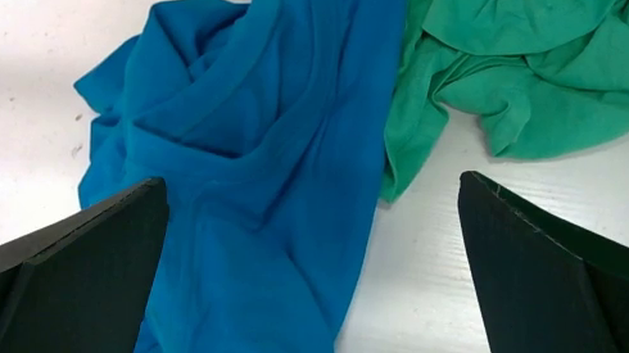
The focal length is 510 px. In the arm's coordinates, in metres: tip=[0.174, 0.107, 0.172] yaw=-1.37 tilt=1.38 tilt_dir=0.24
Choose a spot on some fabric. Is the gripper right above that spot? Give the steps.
Fabric: at (254, 104)
Going straight down, the gripper lands at: (380, 287)
Offset right in the picture: about -0.058 m
Offset up in the picture: about 0.090 m
Picture right, in the arm's axes = (cos(yaw), sin(yaw)) = (cos(-1.37), sin(-1.37)) = (0.199, -0.980)
Picture up, in the arm's axes = (-sin(yaw), cos(yaw)) = (0.980, 0.199)
Move = offset right * picture right + offset up * picture up = -0.058 * (0.199, -0.980) + 0.090 * (0.980, 0.199) = (0.077, 0.075) m
Target = tip + move = (0.174, 0.107) + (0.077, 0.075) = (0.251, 0.182) m
Distance to move = sqrt(0.077^2 + 0.075^2) = 0.107 m
Lined up (within 0.02 m)? 0.107 >= 0.02, so no
